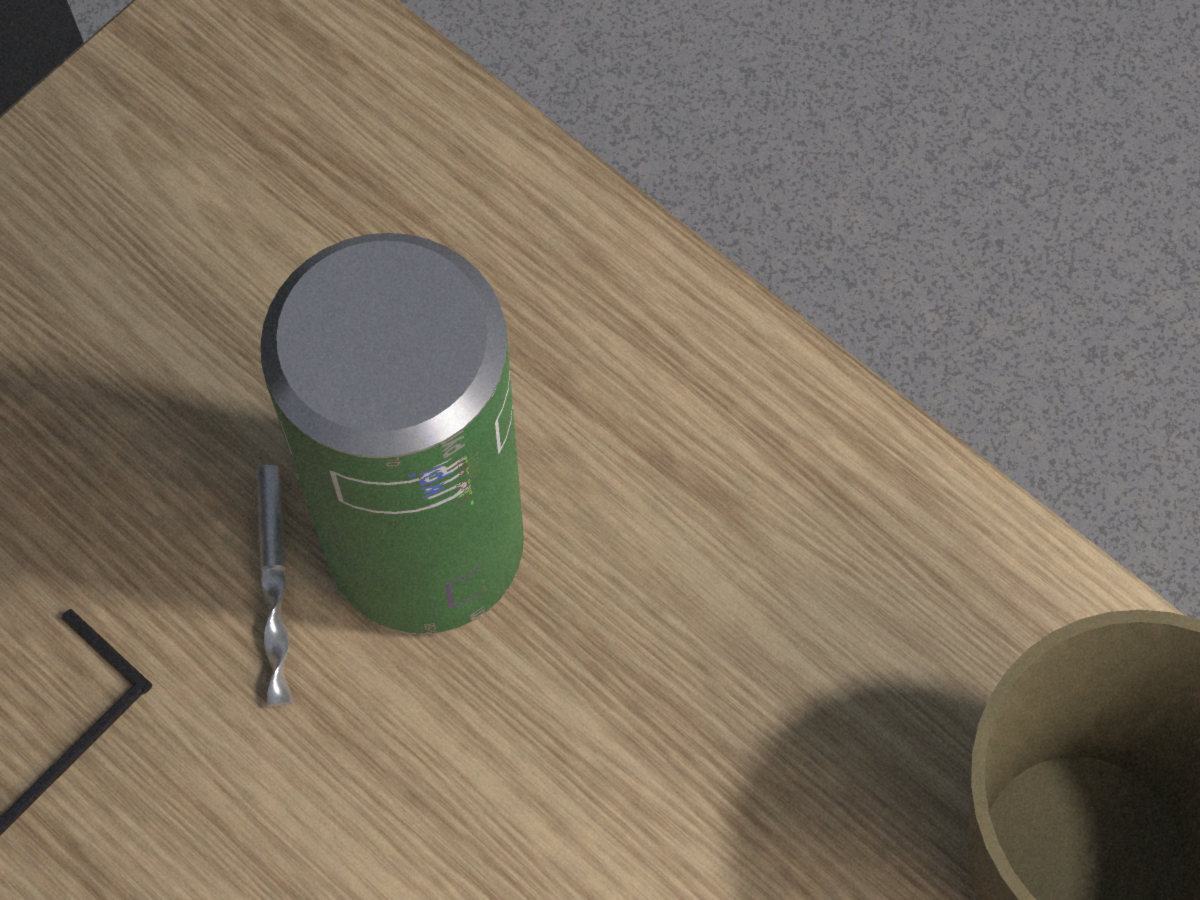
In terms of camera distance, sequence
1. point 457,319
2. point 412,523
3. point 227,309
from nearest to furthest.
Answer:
point 457,319, point 412,523, point 227,309

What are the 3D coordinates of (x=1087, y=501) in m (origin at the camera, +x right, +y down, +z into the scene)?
(0.312, 0.033, 1.380)

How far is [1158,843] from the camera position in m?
0.550

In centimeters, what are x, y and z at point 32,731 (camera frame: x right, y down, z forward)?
(-14.9, 7.4, 56.4)

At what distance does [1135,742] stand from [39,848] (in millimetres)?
280

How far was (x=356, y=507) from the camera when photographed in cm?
48.5

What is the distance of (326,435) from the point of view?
17.84 inches

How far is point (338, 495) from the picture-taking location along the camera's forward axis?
48.2 centimetres

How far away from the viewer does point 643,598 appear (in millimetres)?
578

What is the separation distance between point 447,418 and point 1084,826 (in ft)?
0.692

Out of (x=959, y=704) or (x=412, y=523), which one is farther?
(x=959, y=704)

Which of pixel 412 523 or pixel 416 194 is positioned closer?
pixel 412 523

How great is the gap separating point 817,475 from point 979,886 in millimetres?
123

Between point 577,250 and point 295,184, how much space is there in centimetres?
8.5

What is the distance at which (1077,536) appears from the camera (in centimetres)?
58.5

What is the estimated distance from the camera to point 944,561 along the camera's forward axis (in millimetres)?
582

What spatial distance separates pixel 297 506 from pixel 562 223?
0.371ft

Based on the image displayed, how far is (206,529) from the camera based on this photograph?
58.5cm

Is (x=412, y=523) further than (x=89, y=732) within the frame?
No

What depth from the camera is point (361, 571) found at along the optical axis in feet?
1.742

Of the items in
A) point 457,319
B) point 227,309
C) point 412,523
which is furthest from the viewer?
point 227,309

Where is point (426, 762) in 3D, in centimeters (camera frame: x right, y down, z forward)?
(-4.5, 8.1, 56.1)

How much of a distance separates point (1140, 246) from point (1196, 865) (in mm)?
965
